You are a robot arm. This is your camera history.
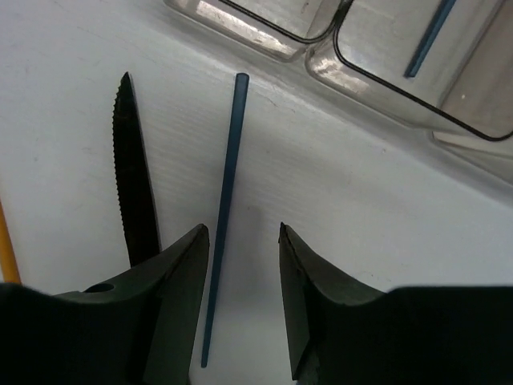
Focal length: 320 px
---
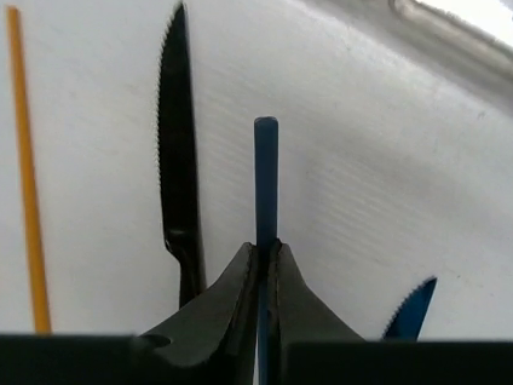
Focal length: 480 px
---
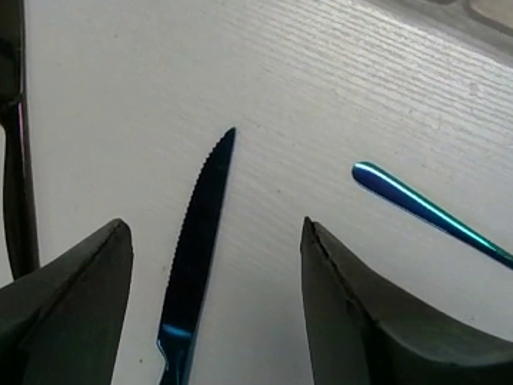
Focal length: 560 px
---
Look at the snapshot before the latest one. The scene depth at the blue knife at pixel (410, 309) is 9.2 inches.
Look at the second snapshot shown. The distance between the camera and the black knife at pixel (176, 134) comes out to 9.1 inches.
